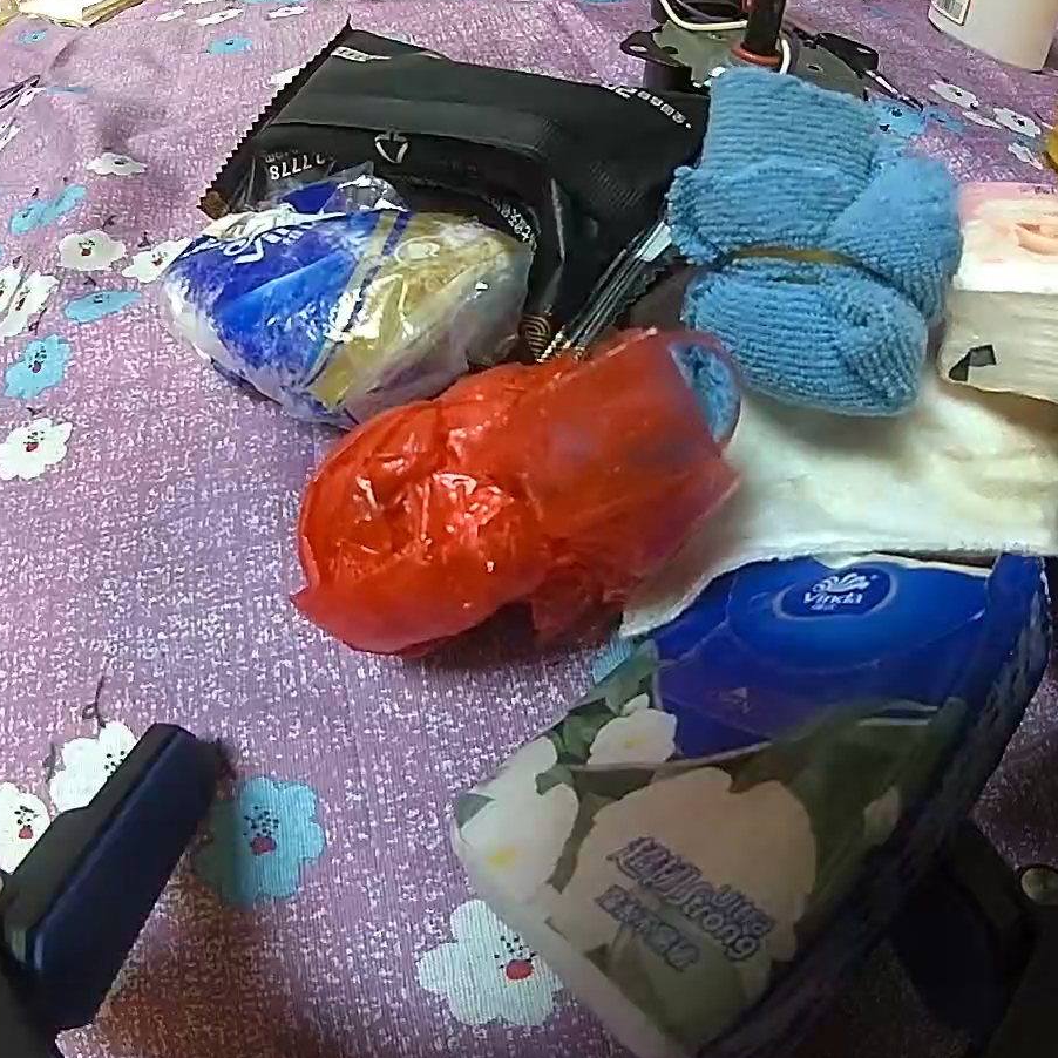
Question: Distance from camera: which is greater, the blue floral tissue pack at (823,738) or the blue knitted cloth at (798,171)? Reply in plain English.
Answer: Of the blue floral tissue pack at (823,738) and the blue knitted cloth at (798,171), the one sitting further away is the blue knitted cloth.

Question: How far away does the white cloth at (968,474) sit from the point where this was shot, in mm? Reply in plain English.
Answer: The camera is separated from the white cloth at (968,474) by 118 millimetres.

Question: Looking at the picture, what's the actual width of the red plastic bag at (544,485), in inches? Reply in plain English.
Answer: In reality, the red plastic bag at (544,485) is 1.6 inches wide.

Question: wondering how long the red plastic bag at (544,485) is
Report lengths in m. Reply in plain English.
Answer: The true length of the red plastic bag at (544,485), not its pixel size, is 0.061 metres.

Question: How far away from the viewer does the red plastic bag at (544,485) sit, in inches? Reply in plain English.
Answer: The red plastic bag at (544,485) appears at a camera distance of 3.6 inches.

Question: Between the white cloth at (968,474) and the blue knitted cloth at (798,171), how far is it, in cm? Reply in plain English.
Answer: The distance from the blue knitted cloth at (798,171) to the white cloth at (968,474) is 6.6 centimetres.

